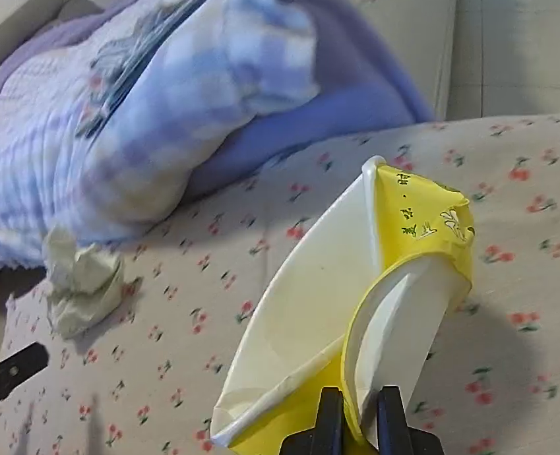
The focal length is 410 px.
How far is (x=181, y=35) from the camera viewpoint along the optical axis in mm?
243

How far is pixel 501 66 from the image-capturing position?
0.900 meters

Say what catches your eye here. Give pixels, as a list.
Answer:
- crushed yellow cup [351,306]

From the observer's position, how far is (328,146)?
0.926ft

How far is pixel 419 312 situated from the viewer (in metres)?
0.119

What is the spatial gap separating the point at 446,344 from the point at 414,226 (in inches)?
3.30

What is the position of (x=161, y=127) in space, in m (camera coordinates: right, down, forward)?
(-0.078, -0.066, 0.255)

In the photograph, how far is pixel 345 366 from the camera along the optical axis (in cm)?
10.6

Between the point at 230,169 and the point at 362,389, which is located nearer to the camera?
the point at 362,389

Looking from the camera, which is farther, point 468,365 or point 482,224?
point 482,224

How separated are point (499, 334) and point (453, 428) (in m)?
0.053

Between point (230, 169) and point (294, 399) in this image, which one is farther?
point (230, 169)

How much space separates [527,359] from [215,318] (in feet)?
0.607

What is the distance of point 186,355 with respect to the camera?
246 mm

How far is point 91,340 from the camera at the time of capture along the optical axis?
0.987 ft

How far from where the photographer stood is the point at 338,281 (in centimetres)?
14.0

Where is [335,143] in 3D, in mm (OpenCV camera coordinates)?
(37, -59, 280)

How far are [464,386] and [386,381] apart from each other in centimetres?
8.4
